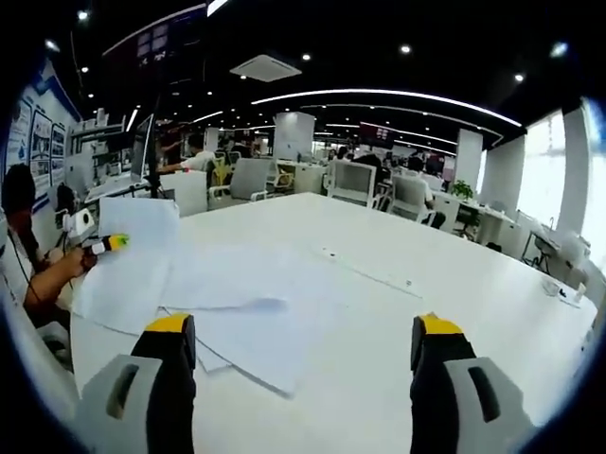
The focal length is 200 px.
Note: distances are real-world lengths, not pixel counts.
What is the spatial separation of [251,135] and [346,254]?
5107 mm

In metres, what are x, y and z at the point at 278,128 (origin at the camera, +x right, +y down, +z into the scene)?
(-0.664, -2.761, 4.890)

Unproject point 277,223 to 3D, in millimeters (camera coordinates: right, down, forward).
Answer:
(-86, -20, 668)

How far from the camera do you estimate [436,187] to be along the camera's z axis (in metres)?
3.000

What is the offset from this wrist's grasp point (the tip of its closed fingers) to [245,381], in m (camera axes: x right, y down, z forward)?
(-0.078, 0.122, 0.048)

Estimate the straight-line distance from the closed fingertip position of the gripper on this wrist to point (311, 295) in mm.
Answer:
226

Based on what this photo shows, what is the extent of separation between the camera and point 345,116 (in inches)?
195.95

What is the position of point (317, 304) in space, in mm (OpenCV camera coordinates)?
(24, 127, 323)

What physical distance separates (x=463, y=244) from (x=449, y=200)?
87.78 inches

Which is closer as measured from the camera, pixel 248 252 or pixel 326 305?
pixel 326 305

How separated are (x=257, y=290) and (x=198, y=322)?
123 mm

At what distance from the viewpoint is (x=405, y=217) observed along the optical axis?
2184 mm

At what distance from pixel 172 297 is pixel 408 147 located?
21.207 feet

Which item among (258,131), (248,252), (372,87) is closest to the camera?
(248,252)

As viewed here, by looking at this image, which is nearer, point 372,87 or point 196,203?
point 196,203

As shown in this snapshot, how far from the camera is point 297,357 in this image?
0.719 feet

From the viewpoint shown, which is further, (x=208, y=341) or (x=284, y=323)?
(x=284, y=323)

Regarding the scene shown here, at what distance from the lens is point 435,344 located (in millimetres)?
66

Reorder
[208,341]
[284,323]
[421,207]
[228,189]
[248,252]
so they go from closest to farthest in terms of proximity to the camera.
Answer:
1. [208,341]
2. [284,323]
3. [248,252]
4. [421,207]
5. [228,189]

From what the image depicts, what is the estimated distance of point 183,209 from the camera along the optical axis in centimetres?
191.8

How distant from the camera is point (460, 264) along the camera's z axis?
485 mm

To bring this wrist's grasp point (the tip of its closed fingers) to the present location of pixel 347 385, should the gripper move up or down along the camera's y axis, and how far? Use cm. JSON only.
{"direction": "down", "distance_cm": 13.2}

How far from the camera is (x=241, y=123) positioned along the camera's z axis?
195.31 inches

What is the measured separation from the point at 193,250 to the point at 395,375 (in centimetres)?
48.6

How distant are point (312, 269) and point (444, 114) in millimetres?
5484

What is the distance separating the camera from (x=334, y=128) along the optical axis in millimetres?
5105

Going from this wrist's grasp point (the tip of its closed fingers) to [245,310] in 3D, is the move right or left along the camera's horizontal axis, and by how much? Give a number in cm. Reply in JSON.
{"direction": "left", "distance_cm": 10.3}
